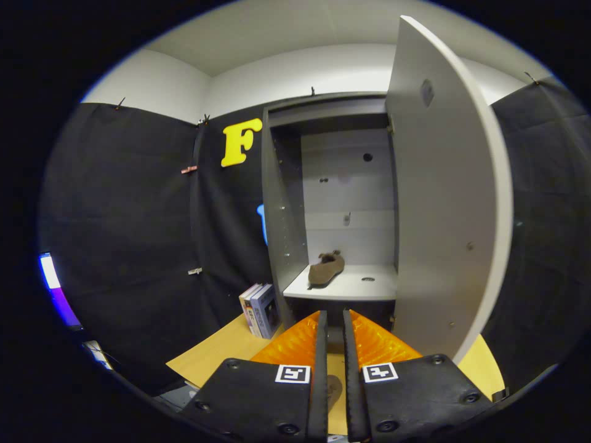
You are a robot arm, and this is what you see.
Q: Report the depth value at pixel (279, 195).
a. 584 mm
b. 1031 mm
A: a
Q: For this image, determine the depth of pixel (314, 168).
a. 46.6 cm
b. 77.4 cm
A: b
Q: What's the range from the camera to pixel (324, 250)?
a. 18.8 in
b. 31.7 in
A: b
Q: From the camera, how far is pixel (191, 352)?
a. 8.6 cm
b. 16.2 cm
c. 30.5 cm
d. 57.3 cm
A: d
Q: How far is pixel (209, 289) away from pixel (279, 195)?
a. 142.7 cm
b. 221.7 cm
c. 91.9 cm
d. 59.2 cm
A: c
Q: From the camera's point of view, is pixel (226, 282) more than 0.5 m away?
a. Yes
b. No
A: a
